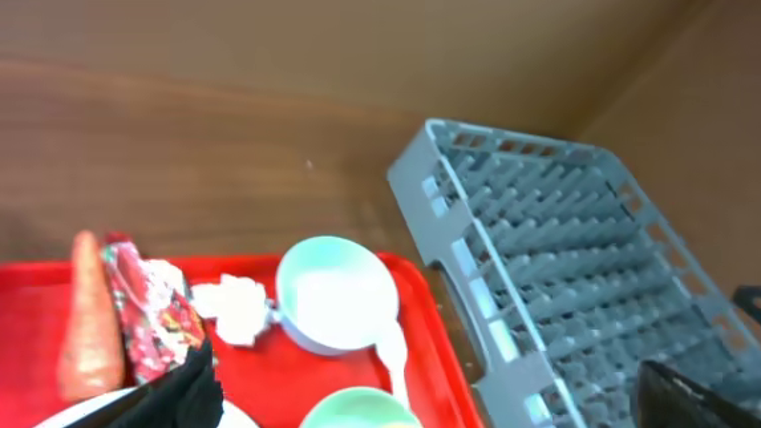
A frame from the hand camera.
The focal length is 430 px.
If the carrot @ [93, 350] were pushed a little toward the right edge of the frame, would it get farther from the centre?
no

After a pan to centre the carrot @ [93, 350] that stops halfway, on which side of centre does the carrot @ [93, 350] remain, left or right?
left

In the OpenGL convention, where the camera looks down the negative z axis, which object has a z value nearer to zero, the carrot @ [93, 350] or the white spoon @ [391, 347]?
the carrot

